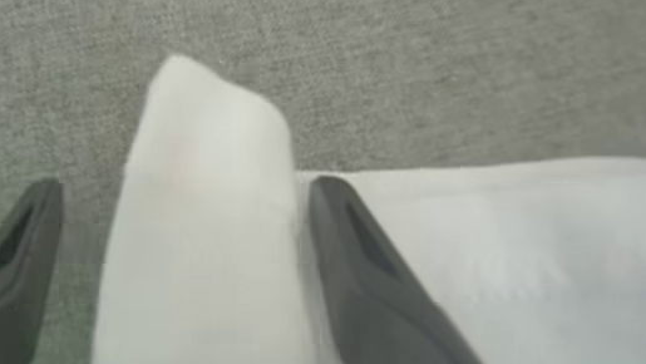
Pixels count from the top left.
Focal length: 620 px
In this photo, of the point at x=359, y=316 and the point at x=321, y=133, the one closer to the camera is the point at x=359, y=316.
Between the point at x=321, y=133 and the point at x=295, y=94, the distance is 0.3 inches.
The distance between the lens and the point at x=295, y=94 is 4.4 inches.
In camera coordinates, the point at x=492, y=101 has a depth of 4.6 inches.
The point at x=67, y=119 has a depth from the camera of 4.1 inches.
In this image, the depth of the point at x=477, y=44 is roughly 4.8 inches.
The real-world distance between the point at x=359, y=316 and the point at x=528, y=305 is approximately 1.4 inches.
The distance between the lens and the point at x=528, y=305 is 4.3 inches.
